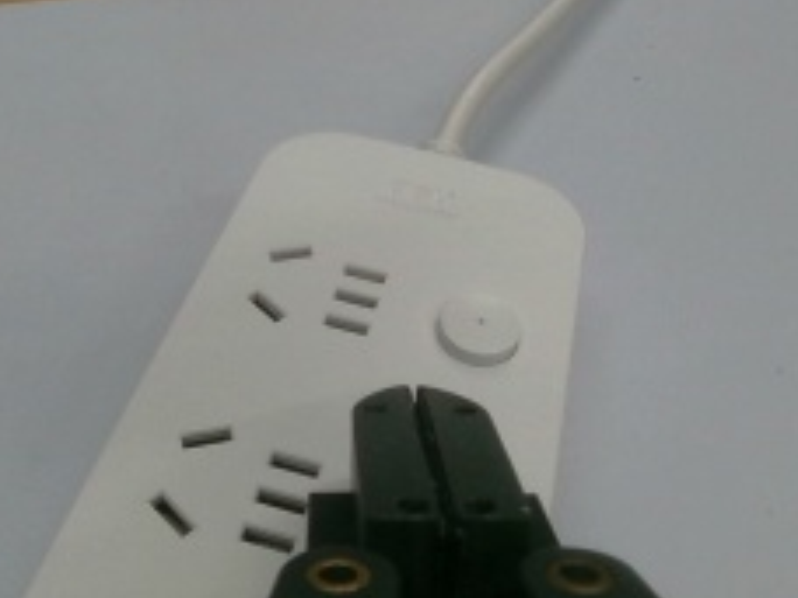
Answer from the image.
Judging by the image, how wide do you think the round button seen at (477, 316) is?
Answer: 1.4 centimetres.
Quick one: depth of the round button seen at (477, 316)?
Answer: 13.3 centimetres.
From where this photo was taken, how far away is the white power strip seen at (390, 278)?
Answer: 13.9 centimetres.
